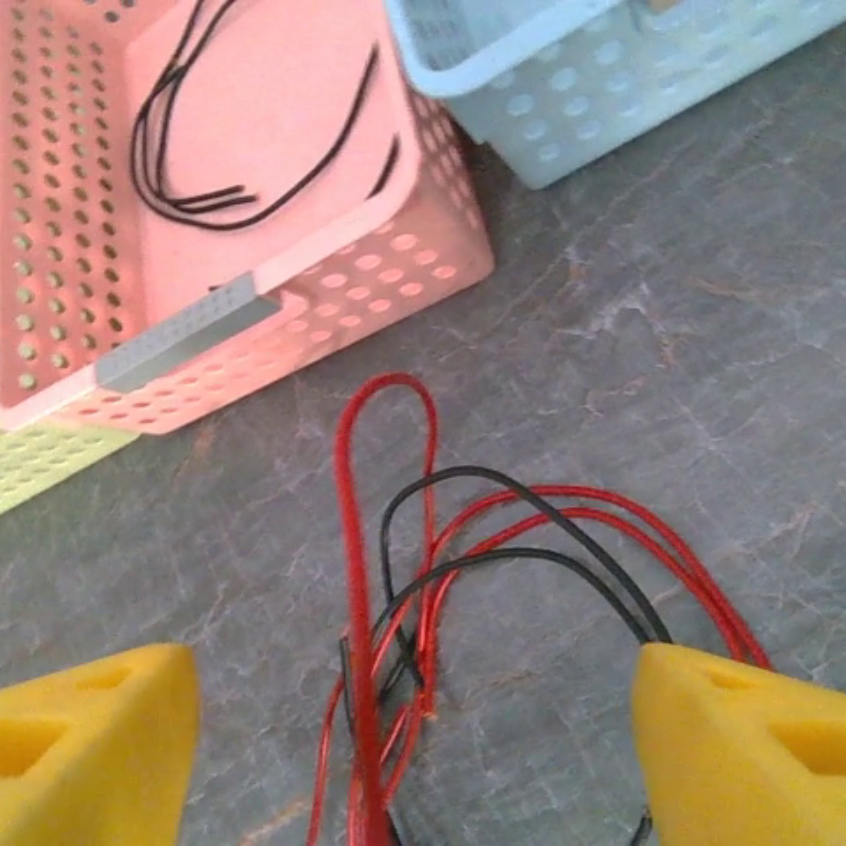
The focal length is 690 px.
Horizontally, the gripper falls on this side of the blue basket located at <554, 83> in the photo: left
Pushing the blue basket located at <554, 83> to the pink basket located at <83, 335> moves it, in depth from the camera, farther
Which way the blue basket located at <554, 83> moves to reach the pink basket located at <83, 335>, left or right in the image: left.
